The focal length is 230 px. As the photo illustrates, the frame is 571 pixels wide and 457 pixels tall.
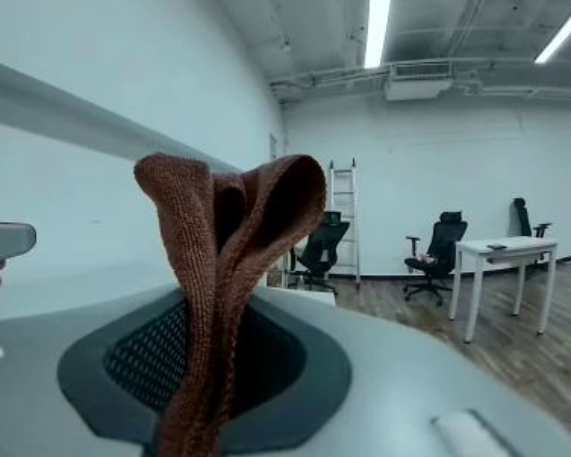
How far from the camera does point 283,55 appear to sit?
2.39m

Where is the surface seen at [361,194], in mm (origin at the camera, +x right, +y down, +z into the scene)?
(1147, -478, 3511)

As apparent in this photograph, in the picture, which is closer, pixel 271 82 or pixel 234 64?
pixel 234 64

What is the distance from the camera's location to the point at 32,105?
416 millimetres

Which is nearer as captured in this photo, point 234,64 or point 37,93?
point 37,93

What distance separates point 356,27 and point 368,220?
101.83 inches

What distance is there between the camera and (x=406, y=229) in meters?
3.43

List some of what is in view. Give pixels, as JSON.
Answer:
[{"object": "cloth", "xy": [221, 245]}]

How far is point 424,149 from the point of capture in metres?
3.29

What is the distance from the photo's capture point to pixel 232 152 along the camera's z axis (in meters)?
1.81

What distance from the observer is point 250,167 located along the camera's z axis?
7.315ft

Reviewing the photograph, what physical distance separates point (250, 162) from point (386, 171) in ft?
7.33

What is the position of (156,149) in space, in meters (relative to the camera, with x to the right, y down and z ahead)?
(-0.745, -0.451, 1.135)

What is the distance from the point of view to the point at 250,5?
5.100ft

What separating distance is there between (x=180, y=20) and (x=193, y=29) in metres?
0.15

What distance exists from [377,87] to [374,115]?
20.00 inches

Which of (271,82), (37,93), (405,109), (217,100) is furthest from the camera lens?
(405,109)

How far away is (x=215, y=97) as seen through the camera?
1.50 m
